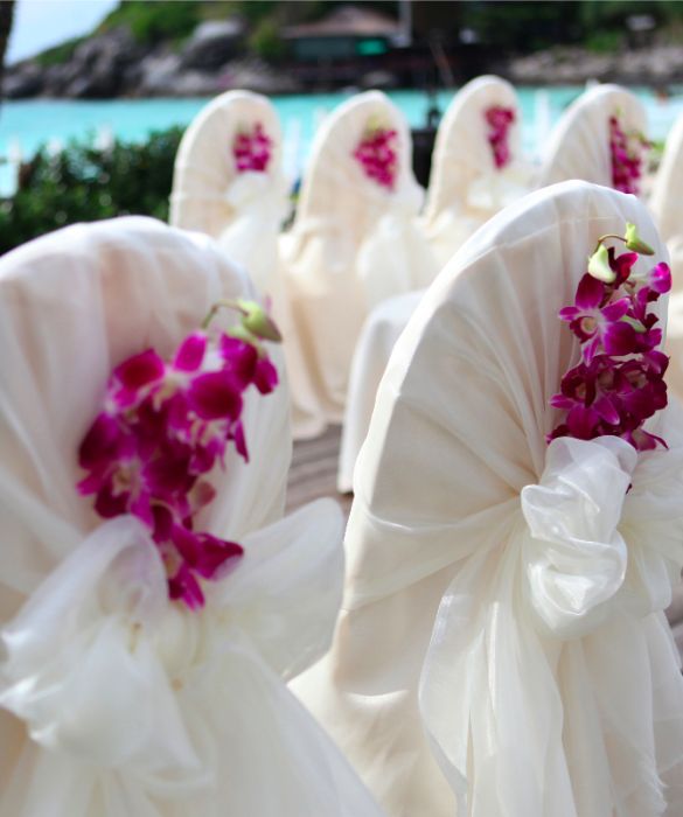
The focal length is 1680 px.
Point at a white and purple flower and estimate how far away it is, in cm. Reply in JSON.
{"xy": [614, 348], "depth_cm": 160.2}
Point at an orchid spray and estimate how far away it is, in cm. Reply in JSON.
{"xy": [178, 440], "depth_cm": 146.0}
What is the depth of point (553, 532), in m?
1.598
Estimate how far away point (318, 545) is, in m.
1.508
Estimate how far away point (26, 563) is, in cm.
147.8
